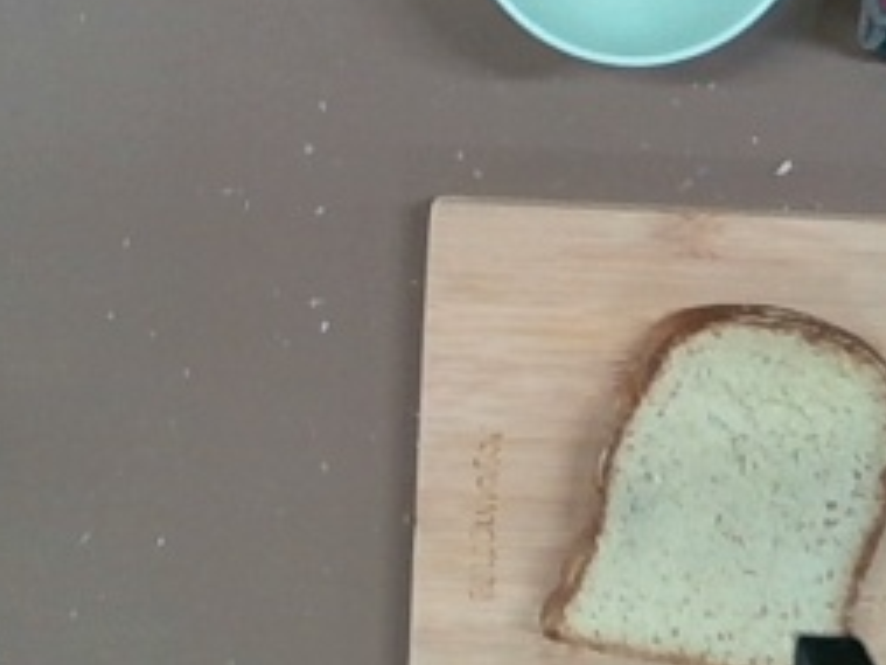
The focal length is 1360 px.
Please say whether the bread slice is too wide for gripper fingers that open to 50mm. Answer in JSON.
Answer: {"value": true}
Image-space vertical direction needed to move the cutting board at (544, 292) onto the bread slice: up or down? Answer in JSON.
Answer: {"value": "down"}
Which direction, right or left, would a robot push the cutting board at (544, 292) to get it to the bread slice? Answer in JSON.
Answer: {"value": "right"}
